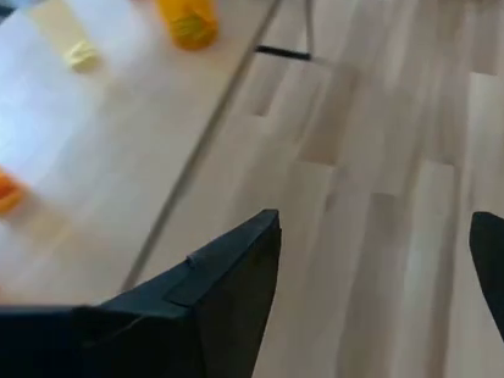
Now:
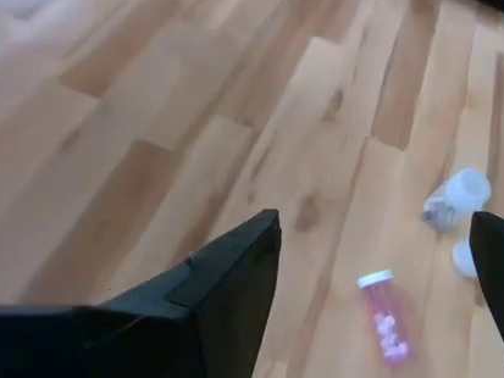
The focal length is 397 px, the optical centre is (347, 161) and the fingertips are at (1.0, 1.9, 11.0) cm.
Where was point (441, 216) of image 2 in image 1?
out of view
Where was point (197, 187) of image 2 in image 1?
[432, 221]
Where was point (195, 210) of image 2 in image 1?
[437, 240]
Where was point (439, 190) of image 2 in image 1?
out of view
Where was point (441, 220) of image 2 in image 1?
out of view
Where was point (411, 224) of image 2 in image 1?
out of view
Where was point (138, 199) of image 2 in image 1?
[393, 238]
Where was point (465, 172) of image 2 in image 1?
out of view
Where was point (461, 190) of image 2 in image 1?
out of view
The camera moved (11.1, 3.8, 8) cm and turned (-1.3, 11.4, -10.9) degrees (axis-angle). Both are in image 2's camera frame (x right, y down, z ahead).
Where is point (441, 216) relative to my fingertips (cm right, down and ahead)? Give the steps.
Match in image 1: out of view, so can't triangulate
Depth ≈ 34.5 cm
Right of the camera = (x − centre x) × depth ÷ focal length = (441 − 347) × 34.5 ÷ 397 = 8.2 cm
Down from the camera = (y − centre y) × depth ÷ focal length = (216 − 161) × 34.5 ÷ 397 = 4.8 cm
Offset = (right, down, depth) − fingertips = (8.2, 4.8, 34.5) − (1.0, 1.9, 11.0) = (7.2, 2.9, 23.5) cm
Between the fingers? no
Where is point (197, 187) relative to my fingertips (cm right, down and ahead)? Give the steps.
Match in image 1: (432, 221)
Lens distortion: small
Corrected for the turn = (432, 221) rotated by (1.3, -11.4, 10.9) degrees = (340, 218)
Disparity in x = 340 − 197 = 143 px
Pixels from centre = 340 − 347 = -7 px
Depth = (focal length × move right − pixels from centre × move ahead) ÷ disparity = (397 × 11.1 − (-7) × 8) ÷ 143 = (4406.7 − (-56)) ÷ 143 = 4462.7 ÷ 143 = 31.2 cm
Right of the camera ≈ -12.0 cm
Down from the camera ≈ 2.0 cm
Offset = (right, down, depth) − fingertips = (-12.0, 2.0, 31.2) − (1.0, 1.9, 11.0) = (-13.0, 0.1, 20.2) cm
Between the fingers? no
